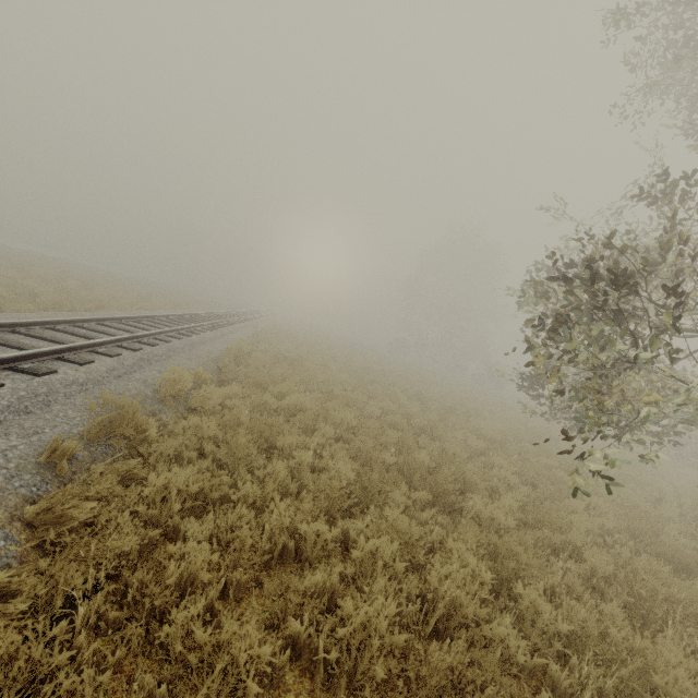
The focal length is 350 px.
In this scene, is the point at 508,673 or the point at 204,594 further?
the point at 508,673

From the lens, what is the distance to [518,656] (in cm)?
334

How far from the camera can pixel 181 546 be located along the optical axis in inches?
141

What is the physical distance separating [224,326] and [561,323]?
56.5 feet

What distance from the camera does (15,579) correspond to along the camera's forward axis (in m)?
2.58

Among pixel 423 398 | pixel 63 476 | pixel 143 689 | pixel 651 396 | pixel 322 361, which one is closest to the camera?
pixel 143 689

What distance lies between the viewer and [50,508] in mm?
3189

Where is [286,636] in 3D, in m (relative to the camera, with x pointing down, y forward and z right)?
(2.58, 3.14, -0.56)

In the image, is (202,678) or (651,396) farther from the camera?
(651,396)

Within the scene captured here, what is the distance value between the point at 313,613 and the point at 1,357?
5.72 meters

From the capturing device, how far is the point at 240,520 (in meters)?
4.29

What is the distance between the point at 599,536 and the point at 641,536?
727 millimetres

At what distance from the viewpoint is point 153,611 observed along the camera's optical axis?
291cm

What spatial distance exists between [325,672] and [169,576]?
1.58 metres

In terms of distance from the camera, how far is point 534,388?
12.1 m

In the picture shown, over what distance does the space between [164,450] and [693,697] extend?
6.40m

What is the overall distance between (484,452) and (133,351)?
10.3 metres

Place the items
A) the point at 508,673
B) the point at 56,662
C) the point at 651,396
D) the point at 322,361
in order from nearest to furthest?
the point at 56,662 → the point at 508,673 → the point at 651,396 → the point at 322,361

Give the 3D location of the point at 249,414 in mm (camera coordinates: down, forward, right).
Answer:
(1427, 7547, -2158)

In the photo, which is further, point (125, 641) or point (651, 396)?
point (651, 396)

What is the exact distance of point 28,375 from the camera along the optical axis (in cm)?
542
